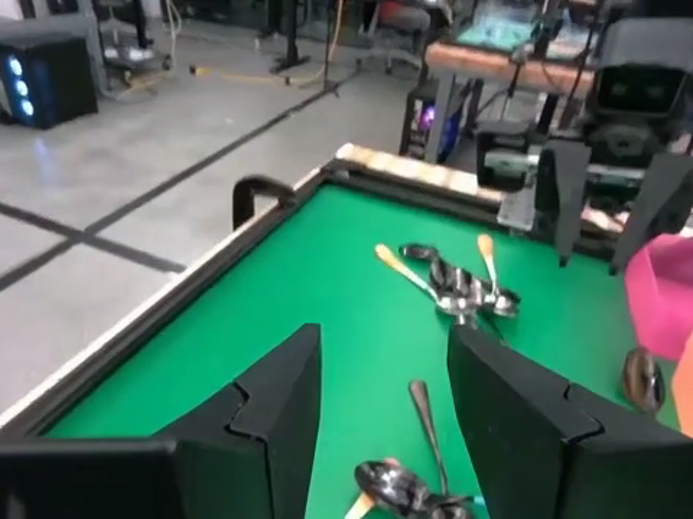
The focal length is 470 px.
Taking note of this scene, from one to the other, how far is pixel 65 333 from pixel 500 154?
1614mm

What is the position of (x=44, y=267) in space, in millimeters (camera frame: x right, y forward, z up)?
(-1170, 1785, -31)

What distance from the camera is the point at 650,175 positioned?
270 millimetres

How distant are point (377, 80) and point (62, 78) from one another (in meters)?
2.581

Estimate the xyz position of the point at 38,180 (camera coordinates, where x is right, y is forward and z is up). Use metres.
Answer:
(-1.547, 2.318, 0.395)

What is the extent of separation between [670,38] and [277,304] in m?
0.396

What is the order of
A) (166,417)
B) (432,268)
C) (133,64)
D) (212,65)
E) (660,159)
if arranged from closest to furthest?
(660,159) → (166,417) → (432,268) → (133,64) → (212,65)

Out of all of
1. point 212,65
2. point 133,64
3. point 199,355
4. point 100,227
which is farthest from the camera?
point 212,65

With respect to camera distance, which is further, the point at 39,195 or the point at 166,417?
the point at 39,195

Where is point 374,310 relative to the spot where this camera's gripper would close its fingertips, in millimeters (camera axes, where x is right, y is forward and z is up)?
(22, 408, -36)

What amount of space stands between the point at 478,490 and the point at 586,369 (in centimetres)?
19.6

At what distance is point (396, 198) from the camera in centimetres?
72.7

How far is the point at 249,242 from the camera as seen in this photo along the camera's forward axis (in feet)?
1.928

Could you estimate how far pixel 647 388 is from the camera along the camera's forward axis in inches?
17.09

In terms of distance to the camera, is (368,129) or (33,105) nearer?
(33,105)

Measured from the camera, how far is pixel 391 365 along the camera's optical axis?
45.3 cm

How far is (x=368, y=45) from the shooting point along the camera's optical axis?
14.557 ft

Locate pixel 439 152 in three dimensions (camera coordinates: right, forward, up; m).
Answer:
(0.412, 2.082, 0.477)

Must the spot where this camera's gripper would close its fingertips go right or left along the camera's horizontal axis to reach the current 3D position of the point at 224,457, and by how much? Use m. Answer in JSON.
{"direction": "left", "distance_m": 0.021}

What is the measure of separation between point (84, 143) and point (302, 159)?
127.4cm

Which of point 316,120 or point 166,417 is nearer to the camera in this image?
point 166,417

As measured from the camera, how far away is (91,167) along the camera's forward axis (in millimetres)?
2468

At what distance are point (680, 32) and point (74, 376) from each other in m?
0.489

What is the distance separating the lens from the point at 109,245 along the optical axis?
1.926 metres

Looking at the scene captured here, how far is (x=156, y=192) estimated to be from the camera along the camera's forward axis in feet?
7.602

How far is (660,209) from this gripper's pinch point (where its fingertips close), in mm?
228

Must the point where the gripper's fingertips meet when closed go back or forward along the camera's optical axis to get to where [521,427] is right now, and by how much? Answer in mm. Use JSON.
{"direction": "back", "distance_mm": 38}
